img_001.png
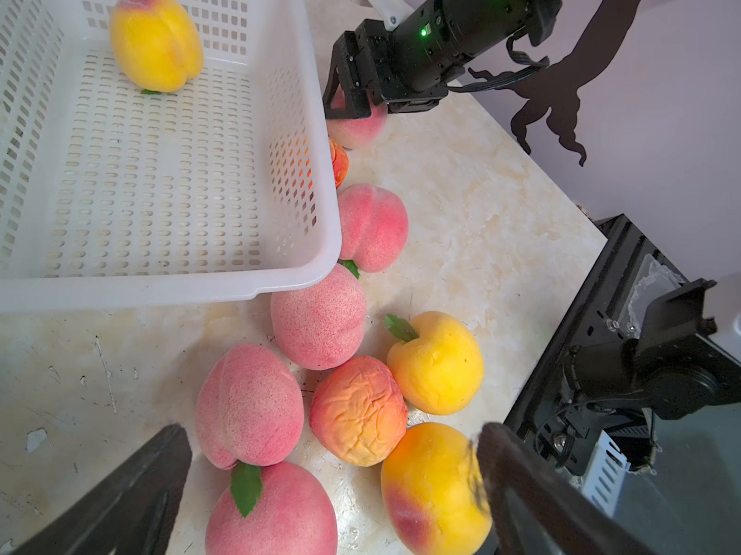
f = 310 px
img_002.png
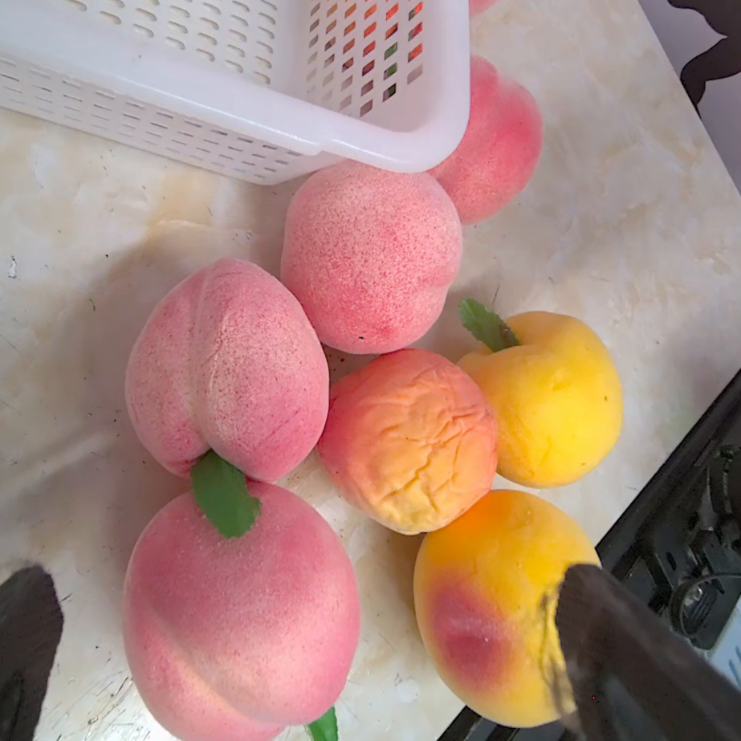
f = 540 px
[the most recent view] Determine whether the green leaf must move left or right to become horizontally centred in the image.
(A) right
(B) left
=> A
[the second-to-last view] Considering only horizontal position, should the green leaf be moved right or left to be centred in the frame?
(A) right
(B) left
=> A
